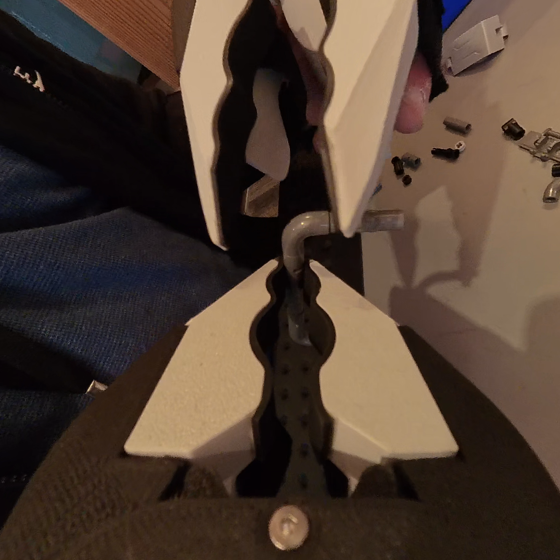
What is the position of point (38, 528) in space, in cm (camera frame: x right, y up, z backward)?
(-3.7, -3.9, -5.2)

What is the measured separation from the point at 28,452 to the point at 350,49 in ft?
0.798

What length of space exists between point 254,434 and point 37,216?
23.4 cm

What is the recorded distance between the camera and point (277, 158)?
154 mm

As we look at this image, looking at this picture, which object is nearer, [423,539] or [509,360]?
[423,539]

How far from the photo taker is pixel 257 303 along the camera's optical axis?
103 mm

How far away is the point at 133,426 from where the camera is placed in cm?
6.8

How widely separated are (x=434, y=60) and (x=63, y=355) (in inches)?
9.38

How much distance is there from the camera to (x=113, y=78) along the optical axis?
336 millimetres

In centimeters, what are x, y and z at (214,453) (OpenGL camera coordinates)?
(-1.2, -3.3, -6.4)

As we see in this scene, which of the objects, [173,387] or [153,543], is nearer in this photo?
[153,543]

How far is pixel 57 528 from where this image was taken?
0.052m

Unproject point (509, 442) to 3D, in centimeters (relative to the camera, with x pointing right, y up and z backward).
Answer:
(4.4, -3.2, -6.2)

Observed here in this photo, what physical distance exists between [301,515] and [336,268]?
0.259m

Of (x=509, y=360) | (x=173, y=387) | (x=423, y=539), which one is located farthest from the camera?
(x=509, y=360)

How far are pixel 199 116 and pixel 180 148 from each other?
25.1cm

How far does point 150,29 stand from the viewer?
625 millimetres

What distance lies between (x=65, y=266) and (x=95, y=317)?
37 millimetres

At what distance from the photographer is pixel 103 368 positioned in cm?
21.8

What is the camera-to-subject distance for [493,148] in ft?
0.816

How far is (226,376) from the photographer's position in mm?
78

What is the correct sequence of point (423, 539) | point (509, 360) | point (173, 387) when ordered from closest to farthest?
1. point (423, 539)
2. point (173, 387)
3. point (509, 360)
